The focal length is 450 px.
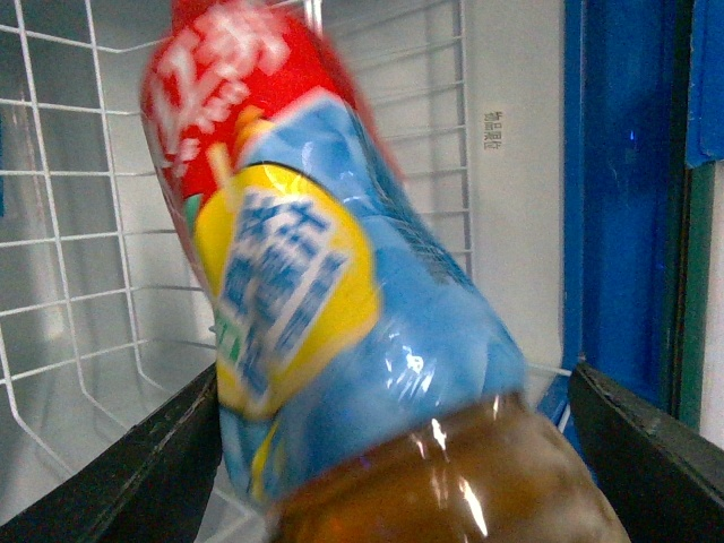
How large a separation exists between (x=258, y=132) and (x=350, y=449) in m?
0.059

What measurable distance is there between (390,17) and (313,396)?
476mm

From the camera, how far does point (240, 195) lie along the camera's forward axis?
0.274 feet

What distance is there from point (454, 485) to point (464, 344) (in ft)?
0.069

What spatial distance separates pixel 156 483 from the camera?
7.1cm

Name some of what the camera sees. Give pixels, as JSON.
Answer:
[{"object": "white wire basket", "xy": [68, 226]}]

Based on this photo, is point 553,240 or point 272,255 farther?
point 553,240

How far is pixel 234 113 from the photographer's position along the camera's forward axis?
0.089m

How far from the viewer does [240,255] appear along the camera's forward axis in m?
0.081

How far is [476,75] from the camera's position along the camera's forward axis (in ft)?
1.382

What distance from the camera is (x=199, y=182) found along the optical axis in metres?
0.090

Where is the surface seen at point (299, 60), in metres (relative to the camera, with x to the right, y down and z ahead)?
(-0.013, -0.044, 0.090)

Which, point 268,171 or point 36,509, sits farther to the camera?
point 268,171

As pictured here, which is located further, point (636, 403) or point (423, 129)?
point (423, 129)

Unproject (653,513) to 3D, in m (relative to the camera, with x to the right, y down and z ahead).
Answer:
(0.049, 0.040, 0.076)

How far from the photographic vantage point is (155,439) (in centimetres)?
7.3

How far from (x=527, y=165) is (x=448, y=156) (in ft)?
0.255

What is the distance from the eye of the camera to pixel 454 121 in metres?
0.441
